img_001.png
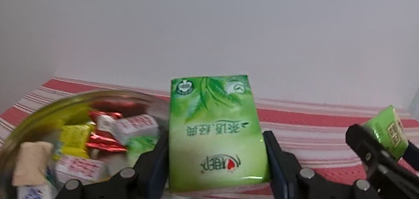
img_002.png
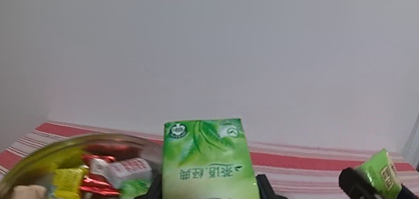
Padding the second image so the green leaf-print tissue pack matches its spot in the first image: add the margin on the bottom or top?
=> bottom
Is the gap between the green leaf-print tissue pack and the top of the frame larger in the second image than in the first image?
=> yes
